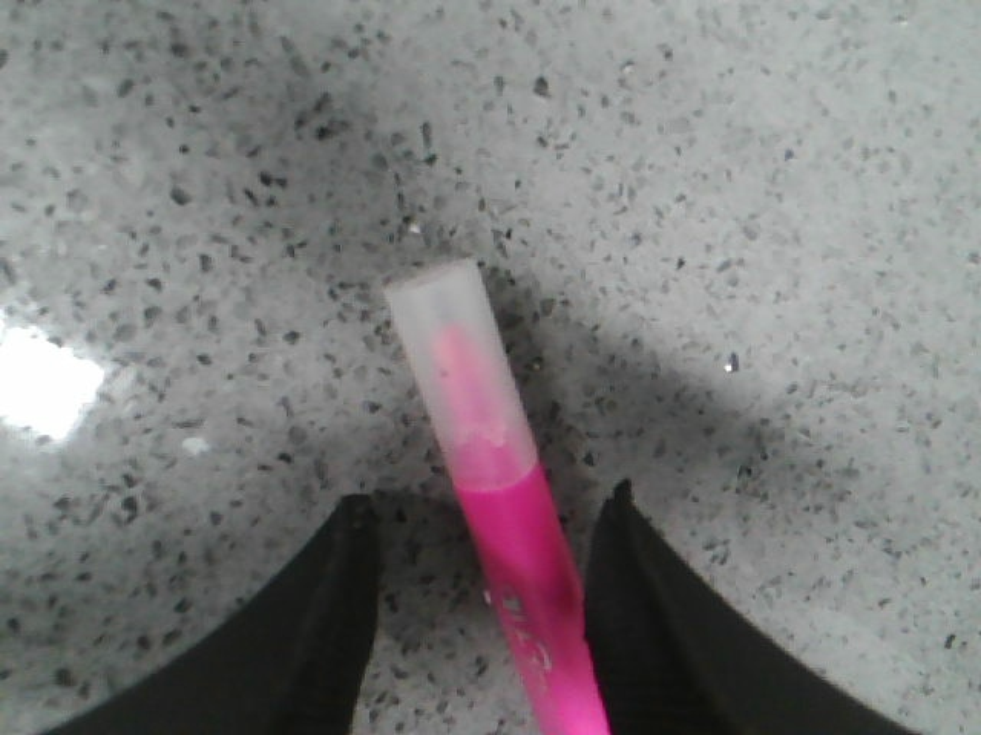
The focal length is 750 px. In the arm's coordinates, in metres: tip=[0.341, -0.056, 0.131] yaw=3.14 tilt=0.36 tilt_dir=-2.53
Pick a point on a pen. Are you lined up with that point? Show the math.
Pen: pixel (498, 529)
Where the gripper would land: (475, 532)
Error right in the picture ≈ 0.003 m
Error up in the picture ≈ 0.001 m
Picture right, in the arm's axes = (cos(yaw), sin(yaw)) = (cos(3.14), sin(3.14)) = (-1.000, 0.002)
Picture up, in the arm's axes = (-sin(yaw), cos(yaw)) = (-0.002, -1.000)
Move = error right × picture right + error up × picture up = 0.003 × (-1.000, 0.002) + 0.001 × (-0.002, -1.000) = (-0.003, -0.001) m
Target = tip + move = (0.341, -0.056) + (-0.003, -0.001) = (0.338, -0.057) m
Distance to move = √((-0.003)² + (-0.001)²) = 0.003 m
Lined up (within 0.02 m)? 0.003 < 0.02, so yes
